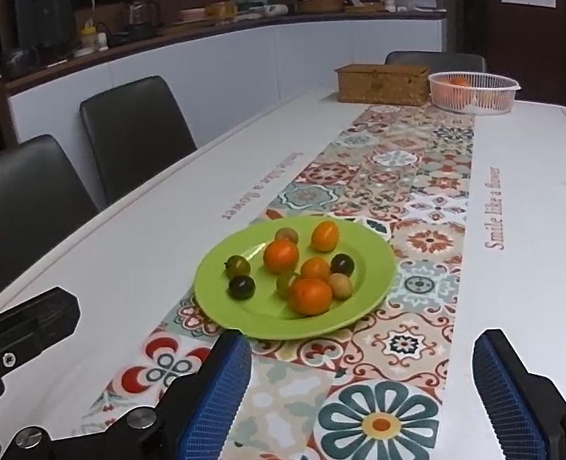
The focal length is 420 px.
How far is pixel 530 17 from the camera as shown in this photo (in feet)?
6.052

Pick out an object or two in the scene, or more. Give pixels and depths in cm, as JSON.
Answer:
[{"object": "green plate", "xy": [213, 298], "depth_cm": 42.6}]

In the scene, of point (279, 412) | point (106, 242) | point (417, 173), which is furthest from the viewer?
point (417, 173)

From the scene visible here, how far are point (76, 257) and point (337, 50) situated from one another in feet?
5.992

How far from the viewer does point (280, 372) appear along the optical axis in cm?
35.0

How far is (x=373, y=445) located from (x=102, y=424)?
0.751ft

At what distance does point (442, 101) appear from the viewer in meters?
1.015

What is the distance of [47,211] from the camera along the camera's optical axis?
90.9 cm

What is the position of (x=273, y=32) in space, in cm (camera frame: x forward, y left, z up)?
(206.1, 8.4, 104.4)

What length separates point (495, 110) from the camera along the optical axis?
3.105 feet

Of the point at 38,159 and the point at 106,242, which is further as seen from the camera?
the point at 38,159

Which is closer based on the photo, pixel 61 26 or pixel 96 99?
pixel 96 99

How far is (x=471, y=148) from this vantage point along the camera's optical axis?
0.753 m

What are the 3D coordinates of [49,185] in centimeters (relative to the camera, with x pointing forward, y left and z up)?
(91.9, 58.8, 10.4)

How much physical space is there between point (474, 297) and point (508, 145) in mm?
515

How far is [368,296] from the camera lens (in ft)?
1.289

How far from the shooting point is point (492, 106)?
3.087 feet

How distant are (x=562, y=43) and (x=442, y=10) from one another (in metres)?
0.763
